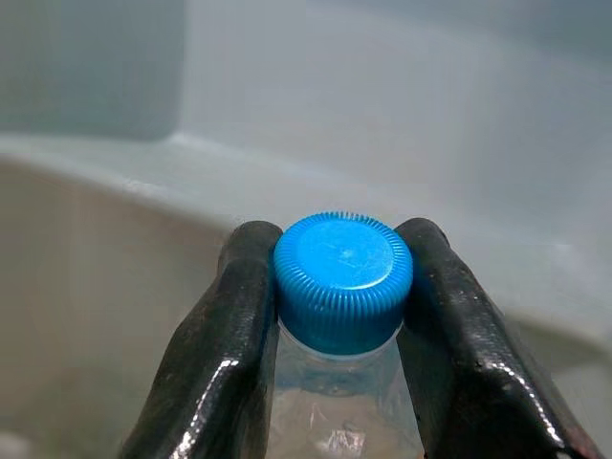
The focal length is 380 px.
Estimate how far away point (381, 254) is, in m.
0.080
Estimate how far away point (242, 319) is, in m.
0.062
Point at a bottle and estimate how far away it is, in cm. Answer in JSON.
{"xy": [347, 320], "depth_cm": 7.2}
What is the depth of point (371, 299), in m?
0.072
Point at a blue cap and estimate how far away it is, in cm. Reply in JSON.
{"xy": [342, 265], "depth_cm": 7.7}
